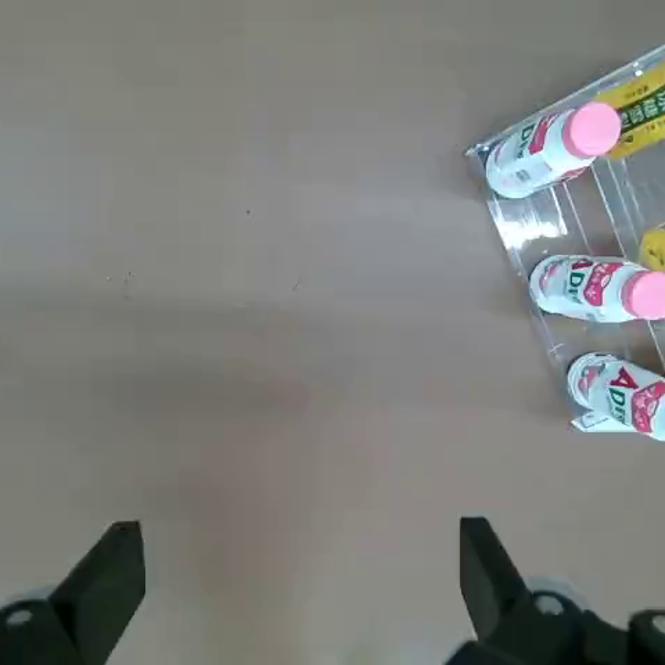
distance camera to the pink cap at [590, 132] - 408 mm
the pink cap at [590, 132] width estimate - 40 mm
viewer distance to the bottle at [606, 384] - 550 mm
